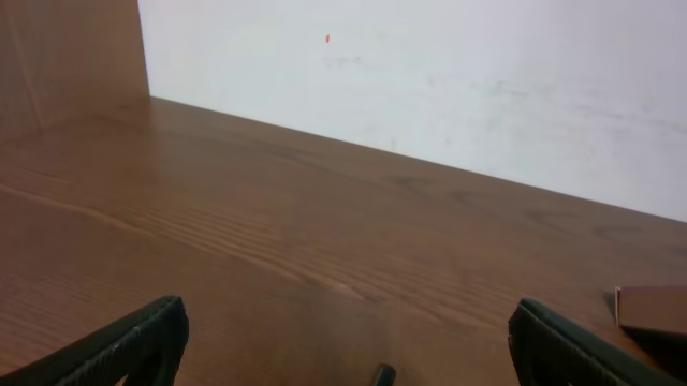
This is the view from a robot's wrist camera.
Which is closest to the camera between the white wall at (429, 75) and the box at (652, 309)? Measured from the camera, the closer of the white wall at (429, 75) and the box at (652, 309) is the box.
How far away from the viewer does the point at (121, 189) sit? The distance from the camera to the point at (121, 189) is 0.423 m.
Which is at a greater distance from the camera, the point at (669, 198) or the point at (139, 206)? Ranking the point at (669, 198) and the point at (139, 206) by depth, the farther comes out as the point at (669, 198).
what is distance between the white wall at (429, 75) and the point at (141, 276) The estimated distance from the point at (141, 276) to the white wall at (429, 75) is 0.475 m.
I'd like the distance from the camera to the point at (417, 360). The estimated depth of the point at (417, 360) from the camera is 0.279 m.
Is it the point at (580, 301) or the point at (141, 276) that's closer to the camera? Checking the point at (580, 301) against the point at (141, 276), the one with less depth is the point at (141, 276).
